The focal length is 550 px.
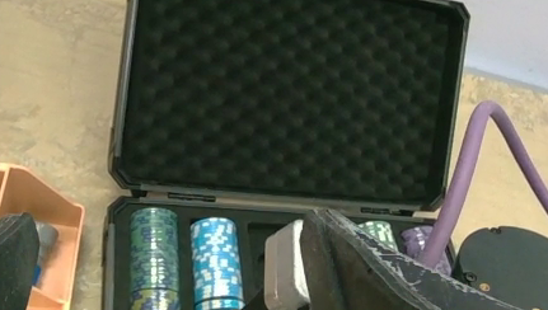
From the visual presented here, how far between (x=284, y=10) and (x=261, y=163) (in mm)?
142

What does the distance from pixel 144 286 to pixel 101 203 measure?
12.3 centimetres

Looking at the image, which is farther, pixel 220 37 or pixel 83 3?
pixel 83 3

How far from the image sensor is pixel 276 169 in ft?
1.71

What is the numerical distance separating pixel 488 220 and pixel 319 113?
10.72 inches

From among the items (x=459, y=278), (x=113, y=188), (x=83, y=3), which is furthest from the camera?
(x=83, y=3)

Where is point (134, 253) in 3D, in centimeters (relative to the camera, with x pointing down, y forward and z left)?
(7.7, 42.2, 11.1)

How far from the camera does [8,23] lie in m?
0.56

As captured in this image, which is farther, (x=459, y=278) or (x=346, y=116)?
(x=346, y=116)

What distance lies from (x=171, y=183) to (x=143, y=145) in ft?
0.14

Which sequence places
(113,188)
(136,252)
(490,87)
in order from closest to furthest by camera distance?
(136,252)
(113,188)
(490,87)

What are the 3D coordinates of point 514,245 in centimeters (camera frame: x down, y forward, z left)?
(4.3, 27.9, -11.3)

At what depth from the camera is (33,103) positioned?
0.52m

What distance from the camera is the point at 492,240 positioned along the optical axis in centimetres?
28.2

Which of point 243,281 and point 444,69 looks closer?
point 243,281

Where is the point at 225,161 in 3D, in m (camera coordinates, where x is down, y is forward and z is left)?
(0.006, 0.501, 0.046)

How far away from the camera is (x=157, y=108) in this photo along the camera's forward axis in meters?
0.47

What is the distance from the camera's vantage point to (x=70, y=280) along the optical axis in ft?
1.35

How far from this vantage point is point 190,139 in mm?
486

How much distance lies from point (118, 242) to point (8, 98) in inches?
8.20

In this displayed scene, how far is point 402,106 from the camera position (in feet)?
1.86

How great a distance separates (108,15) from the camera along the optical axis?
628 millimetres
